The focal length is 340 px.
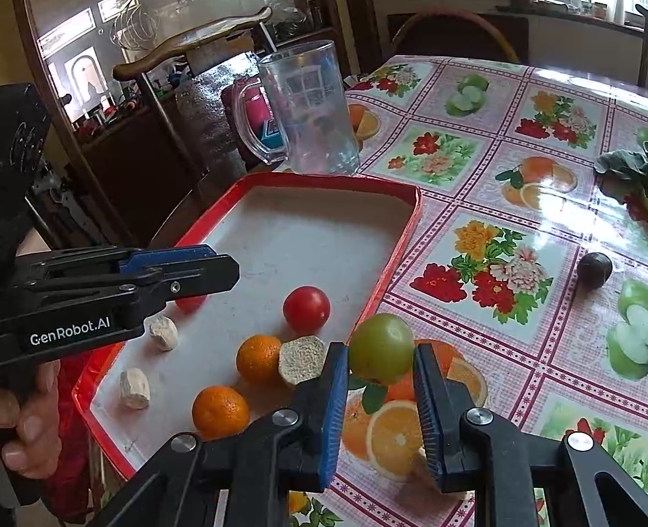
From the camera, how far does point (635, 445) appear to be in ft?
0.358

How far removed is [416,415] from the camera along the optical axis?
0.578 feet

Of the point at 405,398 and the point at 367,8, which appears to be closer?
the point at 405,398

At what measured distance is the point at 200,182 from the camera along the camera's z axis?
56.0cm

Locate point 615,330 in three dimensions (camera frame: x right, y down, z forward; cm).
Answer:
(19.3, 4.6, 16.2)

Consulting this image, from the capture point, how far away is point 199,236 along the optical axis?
1.087 feet

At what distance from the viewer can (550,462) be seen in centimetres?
5.6

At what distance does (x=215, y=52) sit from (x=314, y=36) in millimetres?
815

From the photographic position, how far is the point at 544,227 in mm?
240

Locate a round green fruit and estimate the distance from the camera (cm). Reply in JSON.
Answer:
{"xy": [382, 349], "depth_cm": 11.8}

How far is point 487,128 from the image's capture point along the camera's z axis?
344mm

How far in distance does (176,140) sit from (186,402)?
0.624m

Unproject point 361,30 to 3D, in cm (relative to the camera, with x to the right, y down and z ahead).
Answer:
(14.9, -123.8, 148.8)

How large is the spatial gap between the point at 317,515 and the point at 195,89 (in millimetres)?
772

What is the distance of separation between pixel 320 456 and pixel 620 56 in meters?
1.608

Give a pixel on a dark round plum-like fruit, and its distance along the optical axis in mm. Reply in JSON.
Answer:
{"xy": [594, 269], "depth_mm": 179}

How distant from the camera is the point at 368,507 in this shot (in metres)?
0.146

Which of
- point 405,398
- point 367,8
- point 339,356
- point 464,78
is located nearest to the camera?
point 339,356

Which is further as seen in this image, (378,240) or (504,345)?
(378,240)
